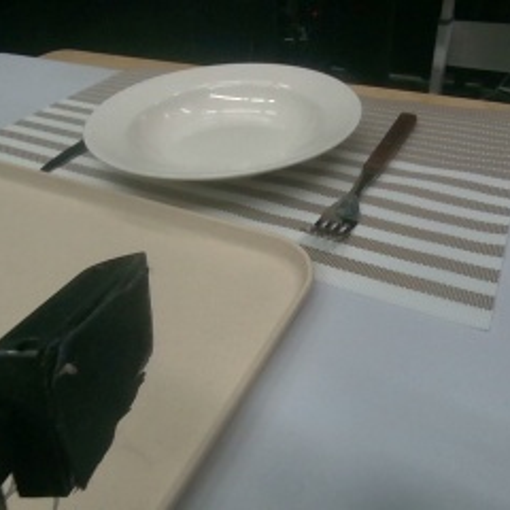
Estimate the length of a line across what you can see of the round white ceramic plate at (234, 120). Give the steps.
Real size ≈ 20.7 cm
Edges: (83, 135), (360, 107)
Apparent size = √((360 - 83)² + (135 - 107)²) = 278 px
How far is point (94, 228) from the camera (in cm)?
30.0
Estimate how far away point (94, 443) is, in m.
0.07
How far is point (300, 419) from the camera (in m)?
0.19
